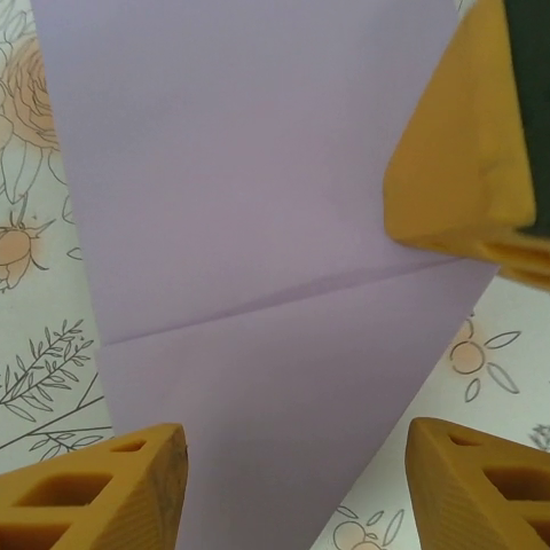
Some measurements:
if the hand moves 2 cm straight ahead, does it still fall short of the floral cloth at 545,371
Yep
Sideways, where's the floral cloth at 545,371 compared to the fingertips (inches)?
Estimate: 2.8 in to the right.
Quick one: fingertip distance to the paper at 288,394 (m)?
My estimate: 0.030 m.
